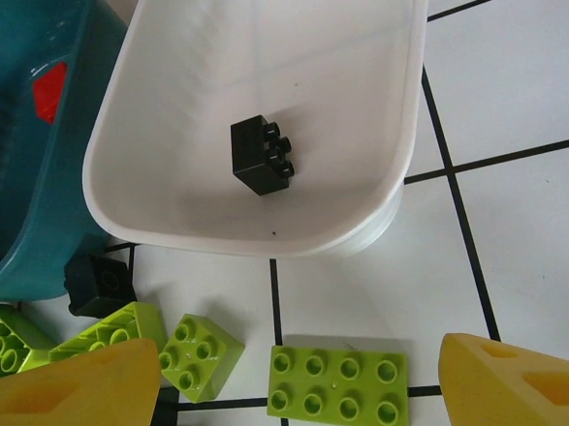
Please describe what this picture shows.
The picture shows a white container holding a black toy brick, beside a teal container with a red object inside, with green and black toy bricks lying on a white tiled surface and orange gripper fingers at the lower edge.

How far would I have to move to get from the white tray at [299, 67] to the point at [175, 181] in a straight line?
108 millimetres

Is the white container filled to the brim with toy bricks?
No, it is not.

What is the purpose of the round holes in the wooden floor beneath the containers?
The floor is white tile, without holes.

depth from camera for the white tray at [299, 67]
247 millimetres

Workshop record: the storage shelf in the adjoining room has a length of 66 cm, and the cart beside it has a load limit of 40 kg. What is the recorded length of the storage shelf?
66 cm

